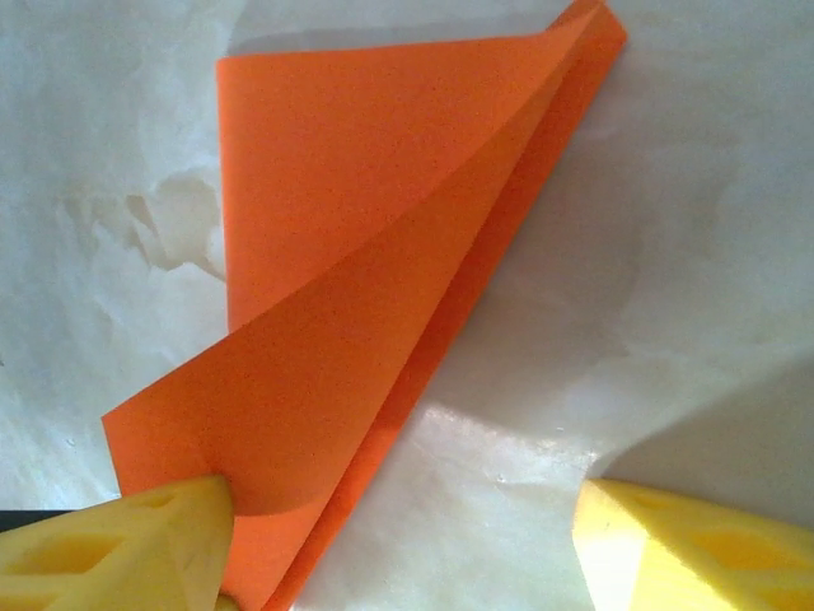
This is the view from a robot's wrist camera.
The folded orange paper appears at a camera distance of 96 millimetres.
